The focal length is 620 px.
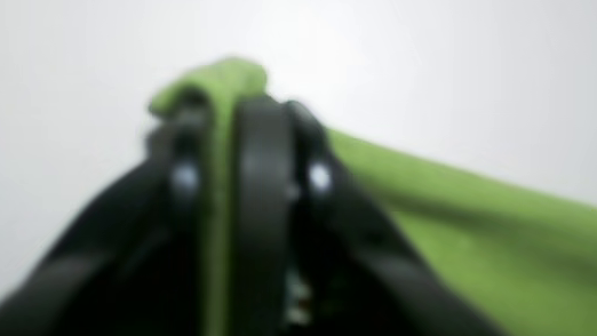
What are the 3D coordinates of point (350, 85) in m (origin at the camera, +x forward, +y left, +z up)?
(0.129, -0.010, 0.017)

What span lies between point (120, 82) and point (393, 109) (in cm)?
5.5

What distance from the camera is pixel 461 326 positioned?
74 millimetres

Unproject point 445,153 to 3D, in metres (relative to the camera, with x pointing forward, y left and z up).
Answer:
(0.128, -0.029, 0.003)

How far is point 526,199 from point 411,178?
0.075 feet

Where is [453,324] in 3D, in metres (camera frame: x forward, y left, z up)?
(0.074, -0.018, -0.018)

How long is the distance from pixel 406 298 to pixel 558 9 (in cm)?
8.7

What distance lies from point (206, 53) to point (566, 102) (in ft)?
0.241

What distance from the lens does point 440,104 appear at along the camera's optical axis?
12.9 cm

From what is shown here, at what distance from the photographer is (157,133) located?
4.81 inches

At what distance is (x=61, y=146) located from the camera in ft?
0.393

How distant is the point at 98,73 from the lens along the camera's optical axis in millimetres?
124

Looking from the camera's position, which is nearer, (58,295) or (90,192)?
(58,295)

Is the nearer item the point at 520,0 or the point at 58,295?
the point at 58,295

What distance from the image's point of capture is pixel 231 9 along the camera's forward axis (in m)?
0.129

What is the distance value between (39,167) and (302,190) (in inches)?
2.17

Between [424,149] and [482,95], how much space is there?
1.6cm

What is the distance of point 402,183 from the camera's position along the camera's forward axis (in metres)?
0.126

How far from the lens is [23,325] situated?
0.217ft

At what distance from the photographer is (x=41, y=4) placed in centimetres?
12.6
